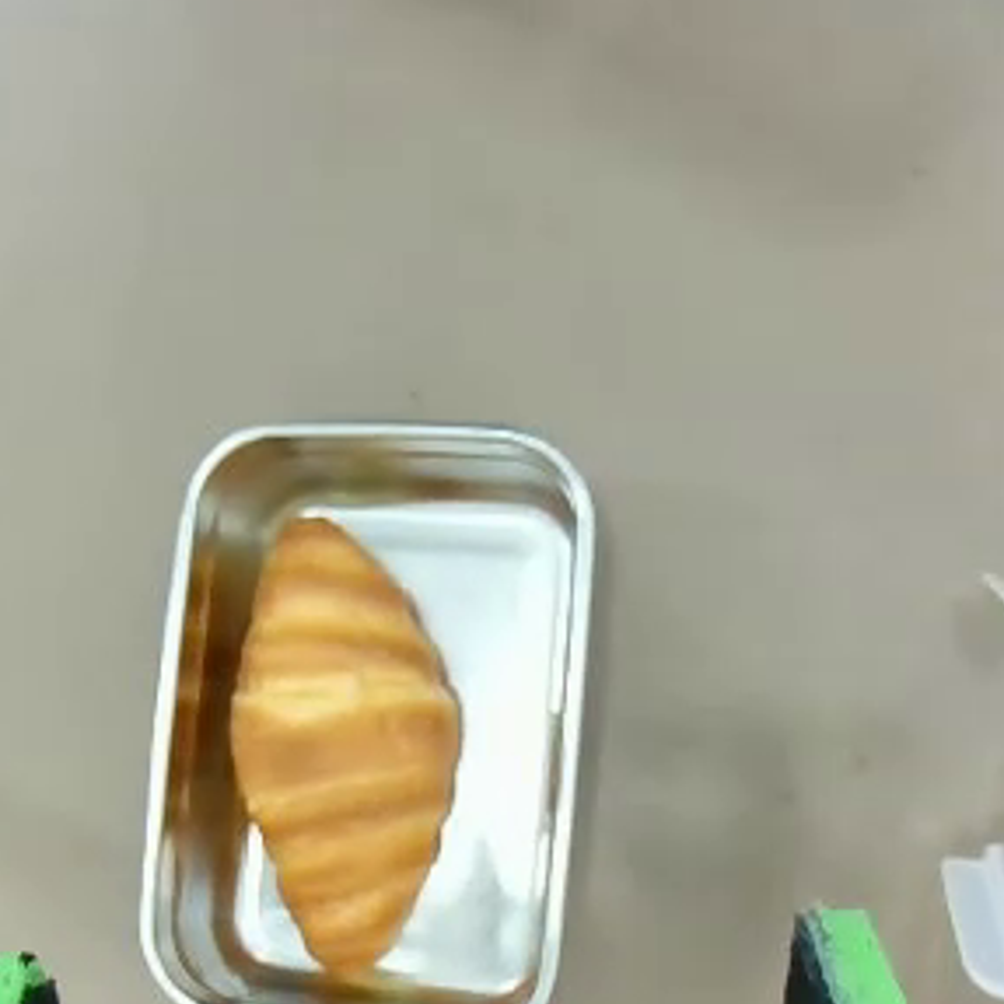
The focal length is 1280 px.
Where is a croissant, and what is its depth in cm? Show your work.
Pixel: (344, 704)
Edges: (346, 533), (346, 974)
Span in the image = 974 - 533 = 441 px
Actual span ≈ 14.1 cm
Depth = focal length · actual span / span in the image = 1280 · 14.1 / 441 = 40.9 cm
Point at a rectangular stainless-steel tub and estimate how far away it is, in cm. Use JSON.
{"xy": [477, 519], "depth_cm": 42.6}
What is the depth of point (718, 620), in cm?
40.4
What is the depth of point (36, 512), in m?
0.467
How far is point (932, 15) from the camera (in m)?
0.407
